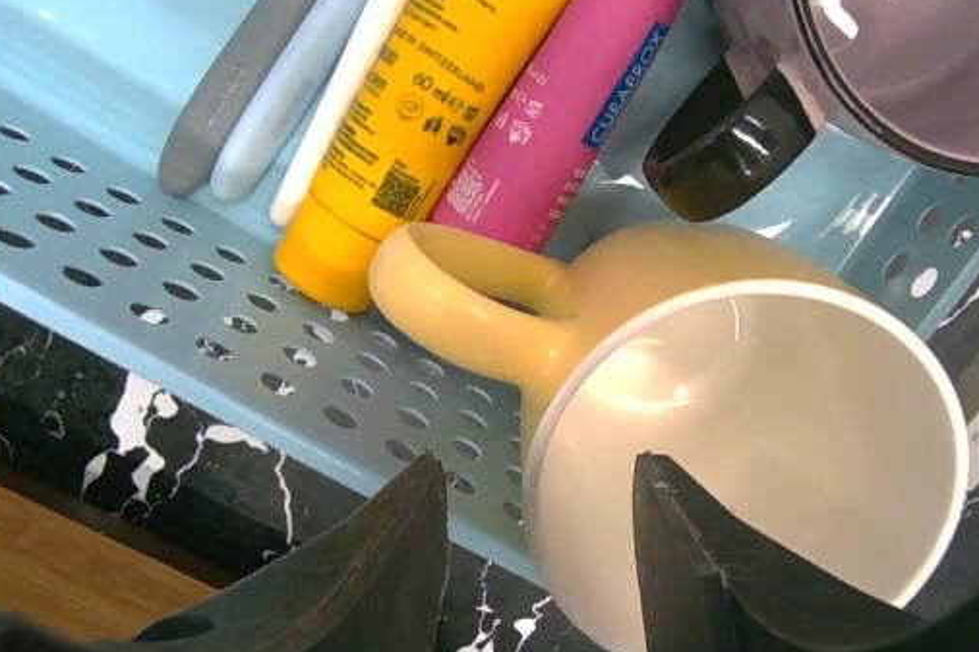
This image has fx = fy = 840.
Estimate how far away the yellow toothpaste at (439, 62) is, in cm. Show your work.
Real size: about 3.0 cm
Edge pixels: (394, 31), (497, 102)
Size in the image = sqrt((497 - 394)^2 + (102 - 31)^2) = 125 px
Depth = focal length * real size / size in the image = 840 * 3.0 / 125 = 20.2 cm
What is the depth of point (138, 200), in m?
0.213
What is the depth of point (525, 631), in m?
0.283
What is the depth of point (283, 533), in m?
0.269
